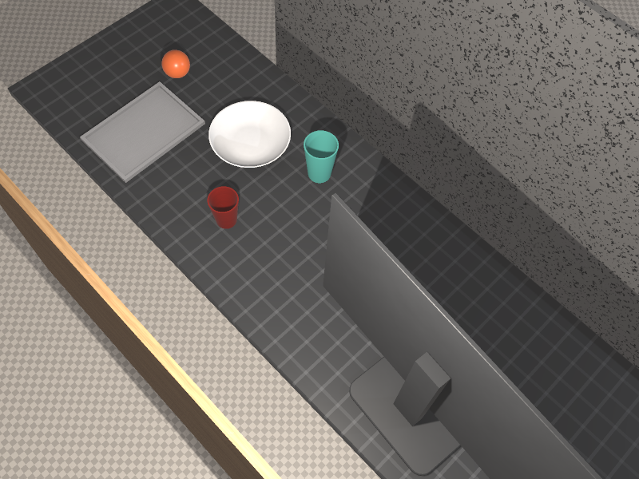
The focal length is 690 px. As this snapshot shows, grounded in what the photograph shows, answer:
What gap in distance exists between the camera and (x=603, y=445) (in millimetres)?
1316

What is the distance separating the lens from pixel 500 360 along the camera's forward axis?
4.551 ft

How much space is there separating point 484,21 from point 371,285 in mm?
793

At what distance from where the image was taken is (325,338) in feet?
4.58

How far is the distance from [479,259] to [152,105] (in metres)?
0.84

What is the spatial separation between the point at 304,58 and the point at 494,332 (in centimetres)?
126.2

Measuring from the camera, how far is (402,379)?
1.35 m

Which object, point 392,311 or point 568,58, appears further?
point 568,58

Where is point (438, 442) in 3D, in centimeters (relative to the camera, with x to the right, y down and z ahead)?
(22.4, 38.1, 129.8)

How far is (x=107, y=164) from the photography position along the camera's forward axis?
1563 mm

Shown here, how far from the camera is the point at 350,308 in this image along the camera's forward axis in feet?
4.26

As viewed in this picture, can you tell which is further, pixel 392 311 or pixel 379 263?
pixel 392 311

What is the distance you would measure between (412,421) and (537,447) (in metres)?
0.35

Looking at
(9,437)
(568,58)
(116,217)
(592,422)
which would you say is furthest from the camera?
(116,217)

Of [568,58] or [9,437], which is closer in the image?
[568,58]

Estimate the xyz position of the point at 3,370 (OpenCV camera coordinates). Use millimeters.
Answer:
(-977, 404, 2139)

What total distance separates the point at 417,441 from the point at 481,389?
0.34m

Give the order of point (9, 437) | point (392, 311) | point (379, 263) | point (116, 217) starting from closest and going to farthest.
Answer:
point (379, 263)
point (392, 311)
point (9, 437)
point (116, 217)

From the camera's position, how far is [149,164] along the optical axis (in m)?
1.57

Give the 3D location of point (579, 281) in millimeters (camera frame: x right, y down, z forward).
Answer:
(735, 118, 1955)

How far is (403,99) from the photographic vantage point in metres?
2.03

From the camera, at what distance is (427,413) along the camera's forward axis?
4.339 feet

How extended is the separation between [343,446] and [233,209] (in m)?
0.97
